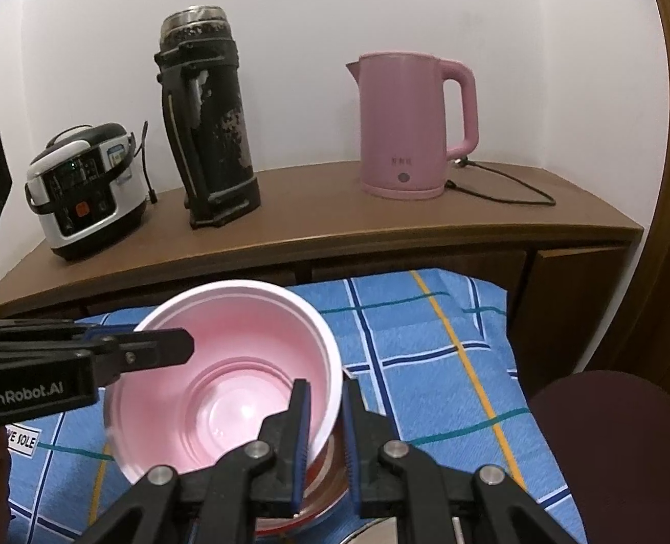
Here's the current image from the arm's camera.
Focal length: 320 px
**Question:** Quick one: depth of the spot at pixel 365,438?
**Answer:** roughly 3.1 in

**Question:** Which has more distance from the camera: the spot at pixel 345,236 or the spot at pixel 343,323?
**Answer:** the spot at pixel 345,236

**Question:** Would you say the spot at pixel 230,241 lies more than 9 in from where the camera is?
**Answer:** yes

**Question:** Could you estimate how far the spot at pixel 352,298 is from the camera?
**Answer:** roughly 13.2 in

